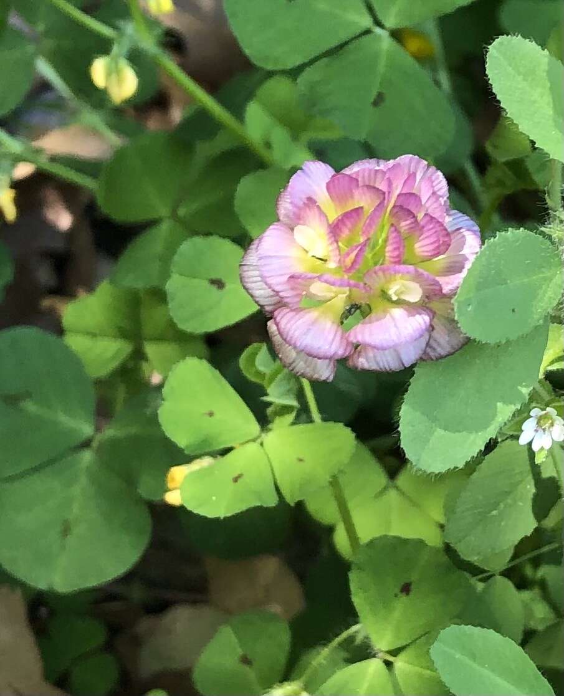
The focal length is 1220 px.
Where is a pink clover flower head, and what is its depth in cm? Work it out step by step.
Location: (361, 267)
Endpoints: (273, 343), (447, 194)
Size in the image = √((447 − 273)² + (343 − 194)²) = 229 px
True size ≈ 1.9 cm
Depth = focal length × true size ÷ size in the image = 1220 × 1.9 ÷ 229 = 10.1 cm
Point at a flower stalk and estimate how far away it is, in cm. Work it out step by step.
Location: (334, 479)
Endpoints: (303, 377), (356, 551)
Size in the image = √((356 − 303)² + (551 − 377)²) = 182 px
True size ≈ 1.9 cm
Depth = focal length × true size ÷ size in the image = 1220 × 1.9 ÷ 182 = 12.7 cm
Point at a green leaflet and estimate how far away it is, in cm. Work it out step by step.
Location: (390, 101)
Endpoints: (315, 64), (452, 135)
Size in the image = √((452 − 315)² + (135 − 64)²) = 154 px
True size ≈ 1.7 cm
Depth = focal length × true size ÷ size in the image = 1220 × 1.7 ÷ 154 = 13.5 cm
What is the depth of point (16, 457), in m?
0.14
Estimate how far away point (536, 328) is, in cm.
10.5
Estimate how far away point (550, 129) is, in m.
0.10
